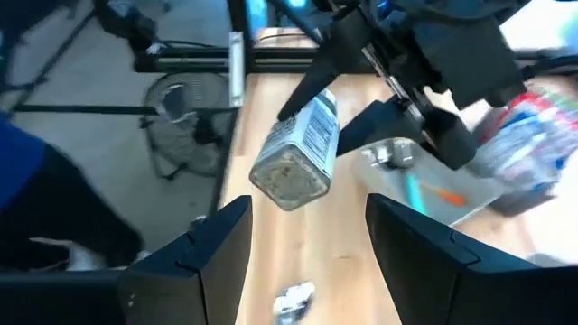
how much further does the gripper need to advance to be level with the jar at <293, 154>
[A] 55 mm
[B] 77 mm
Answer: [B] 77 mm
Need the left-right offset of the jar at <293, 154> wrt the fingertips. [millimeters]
Answer: left: 6 mm
